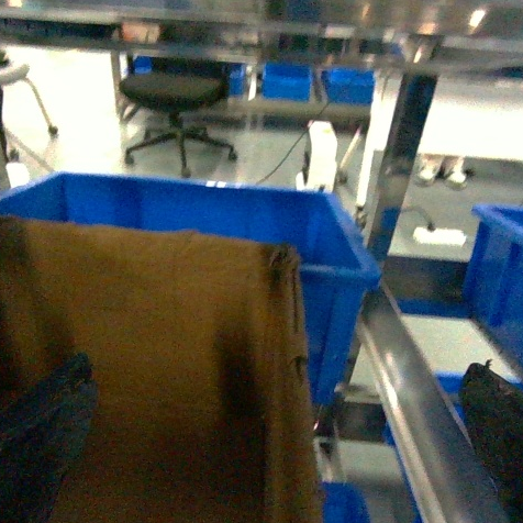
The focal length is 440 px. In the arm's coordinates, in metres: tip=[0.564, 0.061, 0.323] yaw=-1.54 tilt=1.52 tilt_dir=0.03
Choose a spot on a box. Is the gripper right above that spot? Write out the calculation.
Box: pixel (154, 329)
Going straight down, the gripper lands: below the image
Gap right in the image ≈ -0.085 m
Gap up in the image ≈ 0.238 m
Image right, in the arm's axes = (cos(yaw), sin(yaw)) = (cos(-1.54), sin(-1.54)) = (0.031, -1.000)
Image up, in the arm's axes = (-sin(yaw), cos(yaw)) = (1.000, 0.031)
Move = gap right × image right + gap up × image up = -0.085 × (0.031, -1.000) + 0.238 × (1.000, 0.031) = (0.235, 0.092) m
New position = tip + move = (0.564, 0.061) + (0.235, 0.092) = (0.799, 0.153) m
Length of the move = √(0.235² + 0.092²) = 0.252 m
Lined up (within 0.02 m)? 0.252 ≥ 0.02, so no
